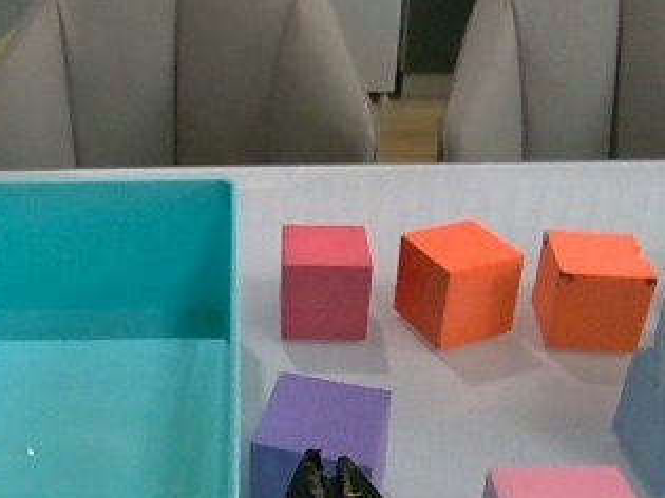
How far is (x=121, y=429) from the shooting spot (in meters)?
0.475

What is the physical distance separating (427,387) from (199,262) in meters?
0.171

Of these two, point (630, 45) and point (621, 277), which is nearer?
point (621, 277)

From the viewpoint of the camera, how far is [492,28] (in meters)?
1.022

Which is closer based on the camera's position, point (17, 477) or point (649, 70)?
point (17, 477)

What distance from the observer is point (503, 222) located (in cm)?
75.7

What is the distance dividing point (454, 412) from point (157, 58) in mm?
654

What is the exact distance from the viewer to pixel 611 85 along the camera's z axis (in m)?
1.087

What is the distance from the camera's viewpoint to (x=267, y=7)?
0.986m

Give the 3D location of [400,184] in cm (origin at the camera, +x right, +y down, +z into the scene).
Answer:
(6.2, -6.0, 81.7)

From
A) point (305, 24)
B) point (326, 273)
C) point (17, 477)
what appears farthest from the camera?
point (305, 24)

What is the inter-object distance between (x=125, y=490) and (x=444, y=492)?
6.67 inches

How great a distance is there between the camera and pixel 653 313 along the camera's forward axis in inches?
24.64

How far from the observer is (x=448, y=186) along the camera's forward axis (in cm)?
81.7

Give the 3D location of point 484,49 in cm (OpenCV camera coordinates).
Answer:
(17.3, -23.1, 101.4)

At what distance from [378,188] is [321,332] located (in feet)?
0.881

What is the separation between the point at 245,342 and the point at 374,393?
0.164 meters

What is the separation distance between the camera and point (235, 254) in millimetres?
457

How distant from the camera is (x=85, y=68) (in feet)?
3.223

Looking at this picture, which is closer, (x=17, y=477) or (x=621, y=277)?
(x=17, y=477)

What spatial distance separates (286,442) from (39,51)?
28.34 inches

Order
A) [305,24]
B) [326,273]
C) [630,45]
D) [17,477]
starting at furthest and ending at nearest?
[630,45], [305,24], [326,273], [17,477]

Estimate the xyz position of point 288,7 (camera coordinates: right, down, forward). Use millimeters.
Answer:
(-53, -279, 984)
